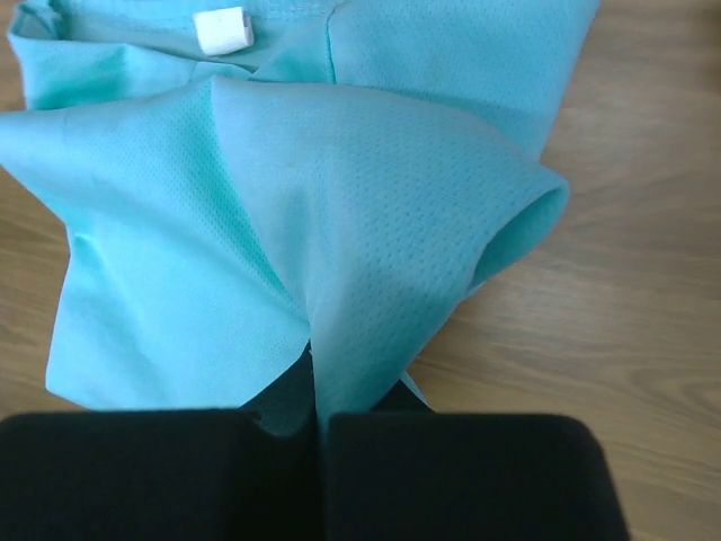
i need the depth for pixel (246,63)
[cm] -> 17.7
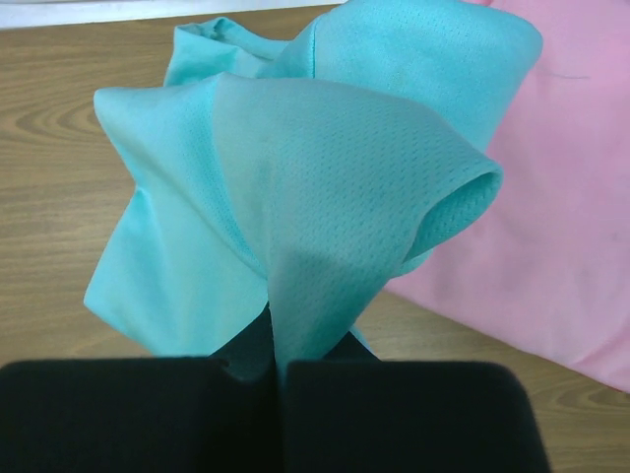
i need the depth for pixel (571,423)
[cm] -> 29.4
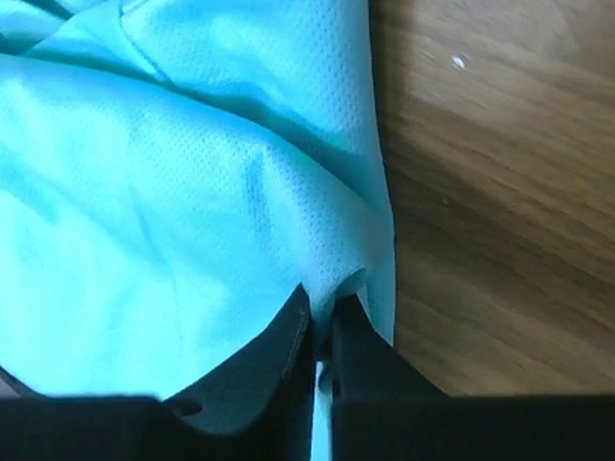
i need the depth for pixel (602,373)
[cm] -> 13.5
